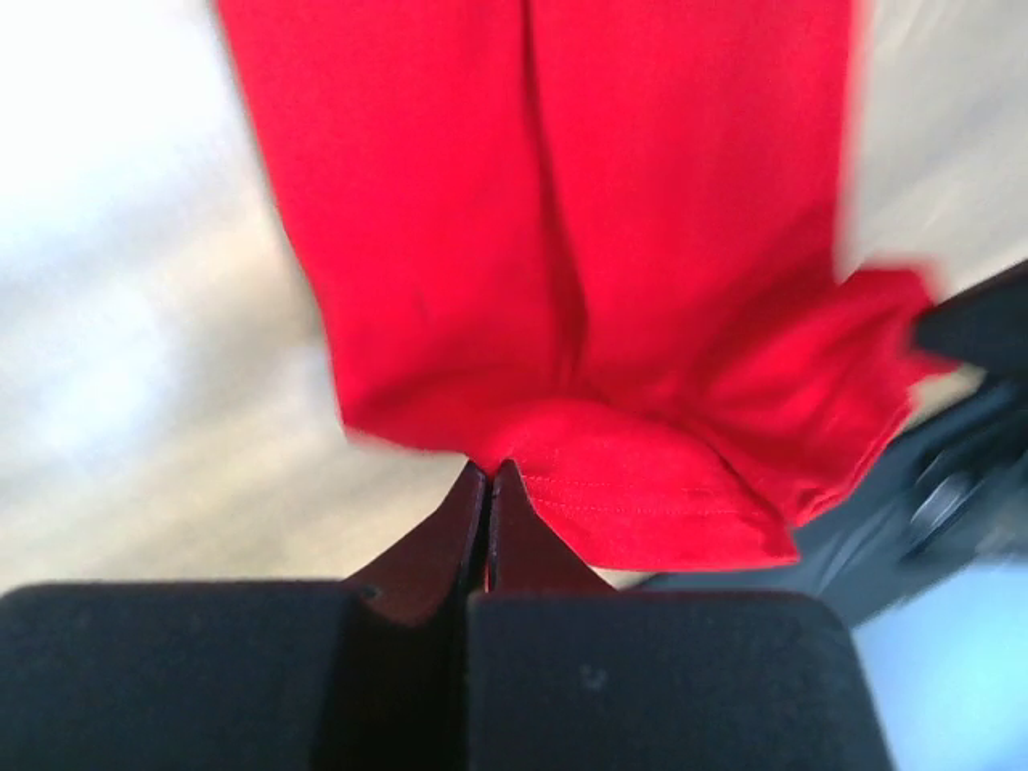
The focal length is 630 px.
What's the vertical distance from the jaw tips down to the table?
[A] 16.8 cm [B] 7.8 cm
B
